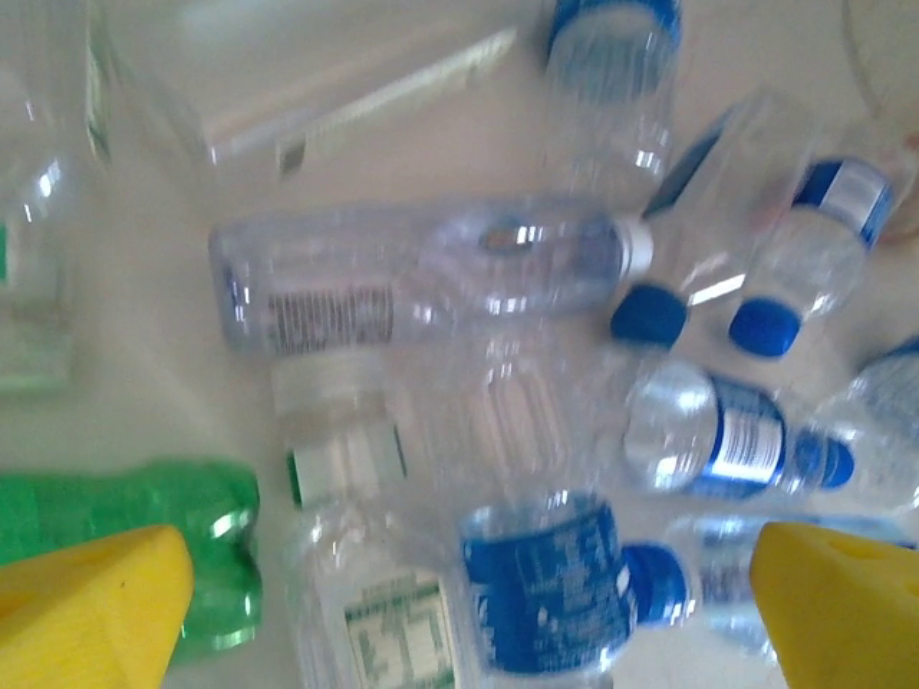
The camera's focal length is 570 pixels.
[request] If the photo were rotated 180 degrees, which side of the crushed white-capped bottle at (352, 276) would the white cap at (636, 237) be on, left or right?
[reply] left
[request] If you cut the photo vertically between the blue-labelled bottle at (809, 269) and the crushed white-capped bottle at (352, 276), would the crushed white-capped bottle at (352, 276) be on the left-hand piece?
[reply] yes
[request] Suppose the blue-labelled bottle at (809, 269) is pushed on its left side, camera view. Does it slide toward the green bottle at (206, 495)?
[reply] no
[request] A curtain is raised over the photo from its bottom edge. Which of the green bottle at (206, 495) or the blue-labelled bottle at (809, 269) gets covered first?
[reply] the green bottle
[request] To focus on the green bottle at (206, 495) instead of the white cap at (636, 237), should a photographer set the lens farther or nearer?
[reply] nearer
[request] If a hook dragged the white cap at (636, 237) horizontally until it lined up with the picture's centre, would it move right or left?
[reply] left
